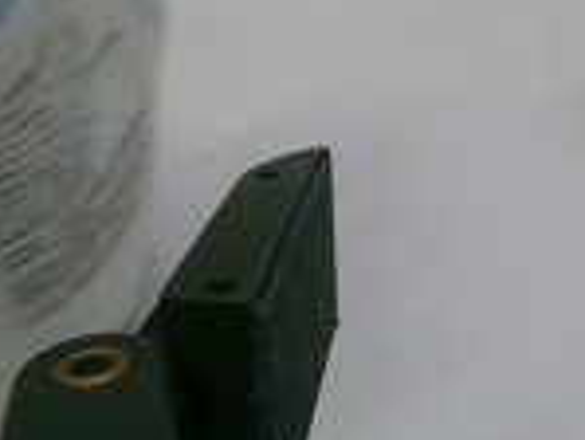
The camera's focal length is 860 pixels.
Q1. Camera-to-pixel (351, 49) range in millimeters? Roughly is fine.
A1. 277 millimeters

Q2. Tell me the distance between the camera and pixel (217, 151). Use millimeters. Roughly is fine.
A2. 252 millimeters

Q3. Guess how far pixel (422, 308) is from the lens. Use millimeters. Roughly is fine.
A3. 232 millimeters

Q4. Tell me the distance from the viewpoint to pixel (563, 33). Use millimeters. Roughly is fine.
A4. 290 millimeters

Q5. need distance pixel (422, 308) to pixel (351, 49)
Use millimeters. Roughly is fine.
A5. 93 millimeters

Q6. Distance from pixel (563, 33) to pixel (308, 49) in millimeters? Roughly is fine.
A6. 92 millimeters

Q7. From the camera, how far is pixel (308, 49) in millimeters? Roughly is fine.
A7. 275 millimeters

